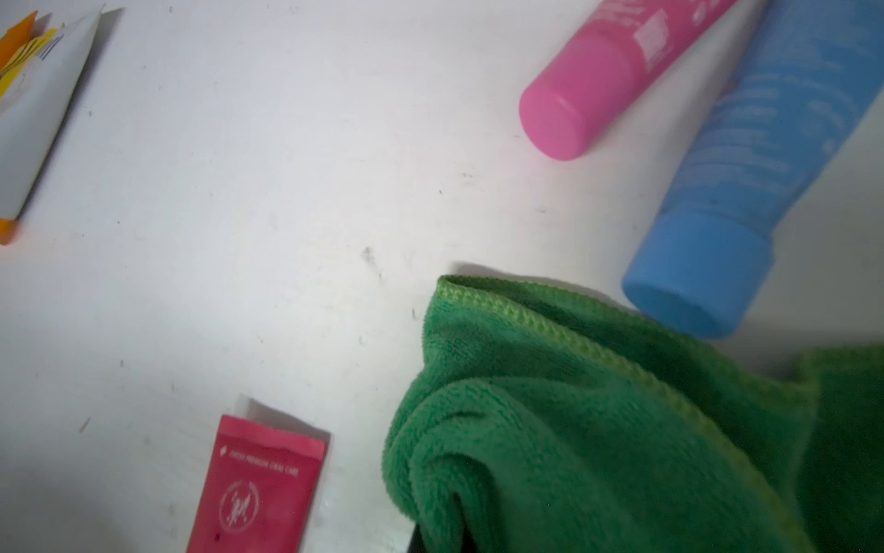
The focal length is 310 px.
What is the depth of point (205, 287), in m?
0.150
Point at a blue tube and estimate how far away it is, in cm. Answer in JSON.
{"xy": [793, 104], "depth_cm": 8.6}
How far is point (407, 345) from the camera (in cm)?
11.8
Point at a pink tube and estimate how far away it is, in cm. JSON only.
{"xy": [636, 35], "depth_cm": 9.8}
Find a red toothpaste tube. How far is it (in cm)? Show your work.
Pixel: (265, 465)
Edges: (205, 483), (308, 510)
Size in pixels = sqrt((308 - 205)**2 + (510 - 483)**2) = 106 px
Real size ~ 4.2 cm
Depth = focal length * real size / size in pixels = 310 * 4.2 / 106 = 12.3 cm
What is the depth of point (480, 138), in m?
0.129
